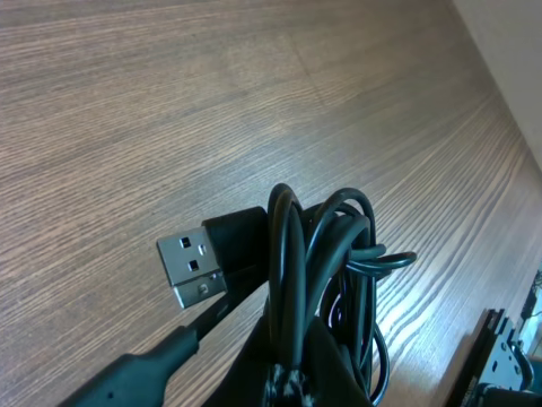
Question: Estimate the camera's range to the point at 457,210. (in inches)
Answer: around 19.9 inches

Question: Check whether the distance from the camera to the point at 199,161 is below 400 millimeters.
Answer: yep

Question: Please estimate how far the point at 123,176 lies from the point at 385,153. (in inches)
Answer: around 12.2 inches

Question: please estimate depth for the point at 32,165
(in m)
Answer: around 0.250 meters

